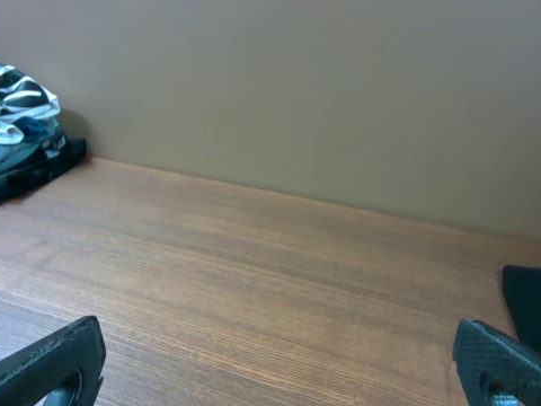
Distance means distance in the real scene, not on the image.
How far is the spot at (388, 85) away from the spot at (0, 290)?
Estimated: 21.2 inches.
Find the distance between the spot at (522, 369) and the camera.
The depth is 2.7 inches.
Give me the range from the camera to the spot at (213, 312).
Around 14.6 inches.
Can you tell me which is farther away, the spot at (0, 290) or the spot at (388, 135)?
The spot at (388, 135) is farther.
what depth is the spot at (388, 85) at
Roughly 20.9 inches.
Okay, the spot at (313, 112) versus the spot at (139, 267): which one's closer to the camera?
The spot at (139, 267) is nearer.
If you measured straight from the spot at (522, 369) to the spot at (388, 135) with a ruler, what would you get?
Roughly 20.8 inches in a straight line.
